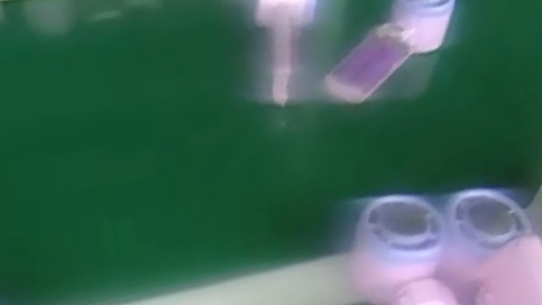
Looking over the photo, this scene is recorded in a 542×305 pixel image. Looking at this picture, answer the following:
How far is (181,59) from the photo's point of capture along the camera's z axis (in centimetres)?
83.7

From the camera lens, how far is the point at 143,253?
0.895m

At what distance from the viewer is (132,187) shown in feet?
2.872

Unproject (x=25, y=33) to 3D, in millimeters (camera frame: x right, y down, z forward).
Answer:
(-276, -134, 768)

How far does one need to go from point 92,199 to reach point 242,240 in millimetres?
204

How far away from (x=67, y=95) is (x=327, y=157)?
32.3 cm

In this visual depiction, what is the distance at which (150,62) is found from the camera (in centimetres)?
82.4

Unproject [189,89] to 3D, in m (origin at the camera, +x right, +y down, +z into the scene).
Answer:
(-0.102, -0.079, 0.855)

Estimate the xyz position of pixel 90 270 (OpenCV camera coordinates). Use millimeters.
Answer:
(-235, 154, 874)

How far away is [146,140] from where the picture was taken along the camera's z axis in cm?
86.6

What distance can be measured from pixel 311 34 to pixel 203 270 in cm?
34.3

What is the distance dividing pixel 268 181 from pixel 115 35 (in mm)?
267

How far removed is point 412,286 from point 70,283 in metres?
0.561

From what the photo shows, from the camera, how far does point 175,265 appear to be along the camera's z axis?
35.83 inches

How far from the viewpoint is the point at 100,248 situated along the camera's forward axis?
87.7 centimetres

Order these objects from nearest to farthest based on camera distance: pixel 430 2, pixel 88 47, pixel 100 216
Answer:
1. pixel 430 2
2. pixel 88 47
3. pixel 100 216

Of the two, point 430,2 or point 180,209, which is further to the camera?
point 180,209

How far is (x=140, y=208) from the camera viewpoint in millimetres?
885

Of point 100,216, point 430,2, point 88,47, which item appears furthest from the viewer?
point 100,216

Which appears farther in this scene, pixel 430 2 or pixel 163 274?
pixel 163 274

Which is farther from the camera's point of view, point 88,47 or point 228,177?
point 228,177

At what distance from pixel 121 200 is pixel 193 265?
5.20 inches

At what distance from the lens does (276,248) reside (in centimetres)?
89.1
